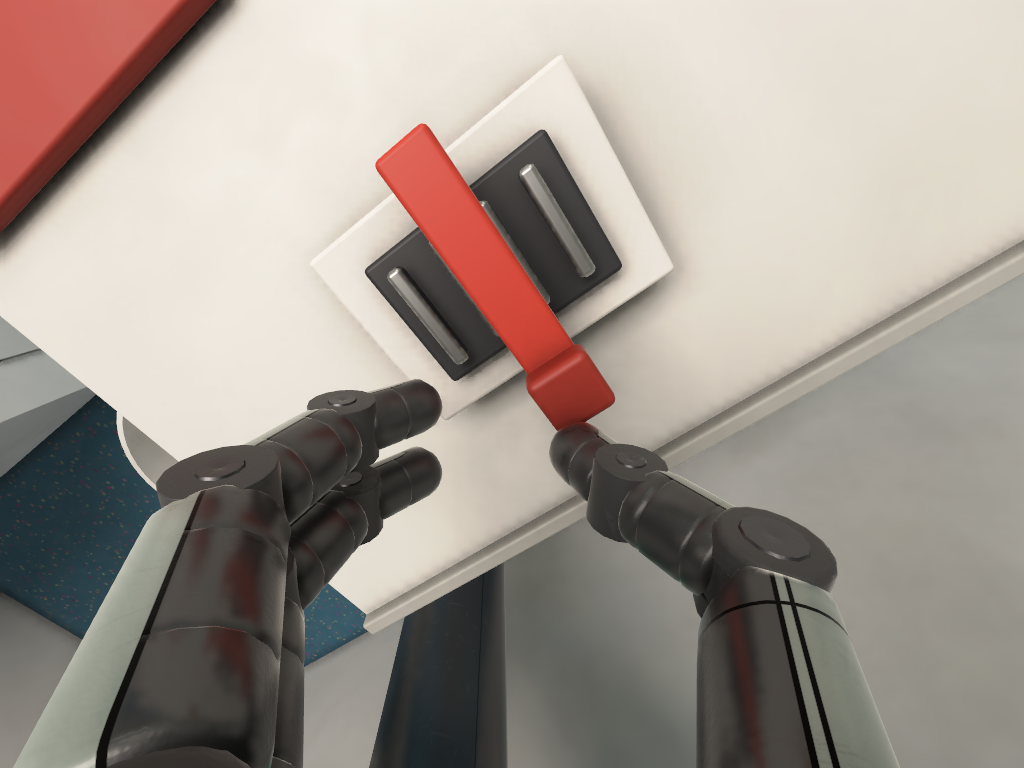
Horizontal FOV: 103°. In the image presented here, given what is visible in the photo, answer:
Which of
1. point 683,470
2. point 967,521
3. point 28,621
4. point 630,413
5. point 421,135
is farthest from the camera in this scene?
point 28,621

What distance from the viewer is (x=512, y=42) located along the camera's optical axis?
0.473ft

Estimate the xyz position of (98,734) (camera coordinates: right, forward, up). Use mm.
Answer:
(-34, 34, -29)

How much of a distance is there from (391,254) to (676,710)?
0.897 m

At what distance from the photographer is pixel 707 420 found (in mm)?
205

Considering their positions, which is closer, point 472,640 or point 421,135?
point 421,135

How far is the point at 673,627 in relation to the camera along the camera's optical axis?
2.678 feet

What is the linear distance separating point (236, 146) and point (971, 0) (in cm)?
27.1

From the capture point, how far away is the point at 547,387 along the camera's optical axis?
0.124 metres

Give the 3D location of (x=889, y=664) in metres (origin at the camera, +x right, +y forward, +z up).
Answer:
(0.555, 0.595, -0.412)

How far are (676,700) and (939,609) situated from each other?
42.9 cm

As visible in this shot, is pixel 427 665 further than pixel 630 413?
Yes

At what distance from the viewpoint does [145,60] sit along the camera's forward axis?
138 millimetres

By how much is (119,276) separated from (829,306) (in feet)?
1.017

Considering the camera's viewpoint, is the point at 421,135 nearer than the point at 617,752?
Yes

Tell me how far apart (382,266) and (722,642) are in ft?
0.443

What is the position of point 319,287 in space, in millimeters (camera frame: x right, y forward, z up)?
(-83, 175, 42)

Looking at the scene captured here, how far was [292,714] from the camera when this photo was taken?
60mm

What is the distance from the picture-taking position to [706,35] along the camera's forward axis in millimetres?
145

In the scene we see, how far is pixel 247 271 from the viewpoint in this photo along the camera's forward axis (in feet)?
0.562

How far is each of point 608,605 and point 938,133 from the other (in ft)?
3.262

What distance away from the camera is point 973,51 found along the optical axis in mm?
149

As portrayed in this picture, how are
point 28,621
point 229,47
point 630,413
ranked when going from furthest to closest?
point 28,621 > point 630,413 > point 229,47
